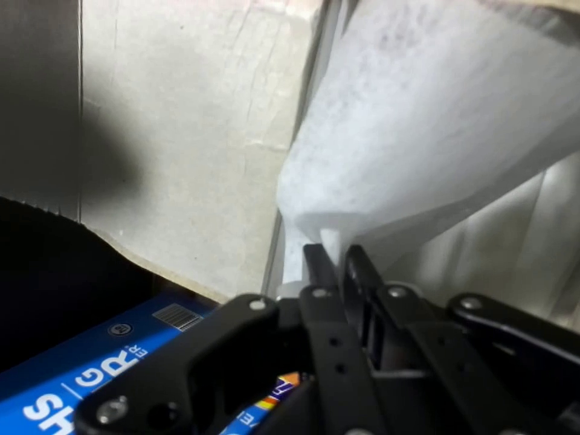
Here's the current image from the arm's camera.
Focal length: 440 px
### Determine the additional camera distance of the spot at pixel column 231, row 220 over the spot at pixel column 83, row 409. Give it in cm. No need to be exact.
11 centimeters.

### how much farther is the spot at pixel column 95, row 51 compared to the spot at pixel column 341, row 380
Give it in cm. No need to be exact.
11 centimeters.

### Report the depth difference of the spot at pixel column 68, row 120 with respect to the spot at pixel column 302, row 387. Give it in cm. No need to be exact.
12 centimeters.

